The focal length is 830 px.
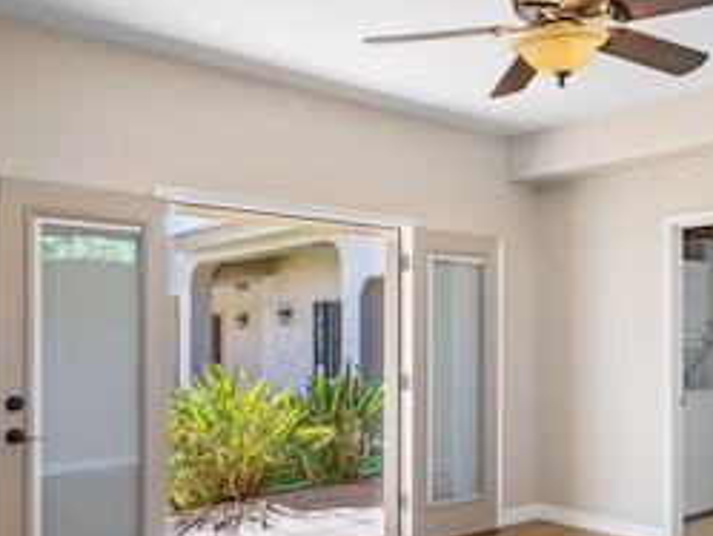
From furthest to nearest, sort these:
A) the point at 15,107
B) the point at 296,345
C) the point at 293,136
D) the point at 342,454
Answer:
the point at 296,345, the point at 342,454, the point at 293,136, the point at 15,107

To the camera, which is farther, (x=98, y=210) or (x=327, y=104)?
(x=327, y=104)

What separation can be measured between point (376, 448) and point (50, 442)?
15.7 ft

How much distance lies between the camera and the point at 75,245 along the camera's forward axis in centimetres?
421

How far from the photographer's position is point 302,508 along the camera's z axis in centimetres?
690

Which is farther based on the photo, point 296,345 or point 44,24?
point 296,345

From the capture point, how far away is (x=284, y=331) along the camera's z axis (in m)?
11.4

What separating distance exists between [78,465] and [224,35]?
2170mm

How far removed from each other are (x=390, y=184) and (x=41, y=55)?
6.92 ft

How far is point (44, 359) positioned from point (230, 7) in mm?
1816

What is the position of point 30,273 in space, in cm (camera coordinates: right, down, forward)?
(-144, 5, 402)

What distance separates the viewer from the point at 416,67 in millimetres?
4523

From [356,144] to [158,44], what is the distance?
1.35 m

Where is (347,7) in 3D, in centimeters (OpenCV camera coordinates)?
(-1, -113, 379)

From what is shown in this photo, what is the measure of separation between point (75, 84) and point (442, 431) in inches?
120

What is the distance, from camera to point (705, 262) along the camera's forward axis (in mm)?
6478

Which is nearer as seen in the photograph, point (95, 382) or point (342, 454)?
point (95, 382)

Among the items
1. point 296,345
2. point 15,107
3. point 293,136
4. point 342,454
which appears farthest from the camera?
point 296,345

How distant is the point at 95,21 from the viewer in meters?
4.12

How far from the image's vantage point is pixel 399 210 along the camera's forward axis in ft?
17.9

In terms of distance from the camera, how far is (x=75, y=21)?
4139 mm

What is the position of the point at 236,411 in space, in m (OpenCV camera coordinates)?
(-0.98, 1.23, 7.19)

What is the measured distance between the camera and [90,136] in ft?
14.2
